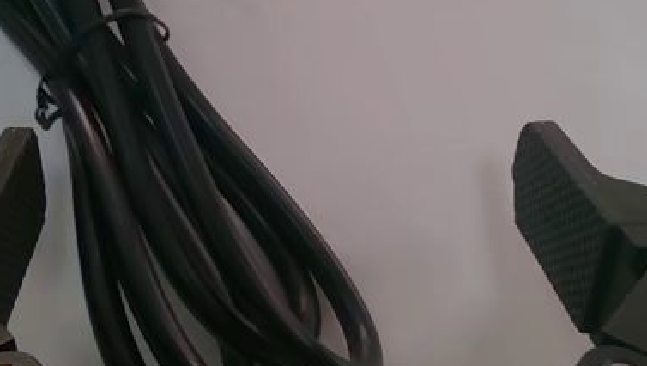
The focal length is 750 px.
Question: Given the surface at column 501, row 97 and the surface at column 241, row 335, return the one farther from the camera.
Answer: Comparing the surface at column 501, row 97 with the surface at column 241, row 335, the object at greater depth is the surface at column 501, row 97.

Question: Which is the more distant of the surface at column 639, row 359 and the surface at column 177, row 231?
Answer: For the surface at column 639, row 359 versus the surface at column 177, row 231, the deeper object is the surface at column 177, row 231.

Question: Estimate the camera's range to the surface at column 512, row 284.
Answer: Measured from the camera, the surface at column 512, row 284 is 21.2 centimeters away.

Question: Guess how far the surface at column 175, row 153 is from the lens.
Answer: The distance from the camera to the surface at column 175, row 153 comes out to 16.9 centimeters.

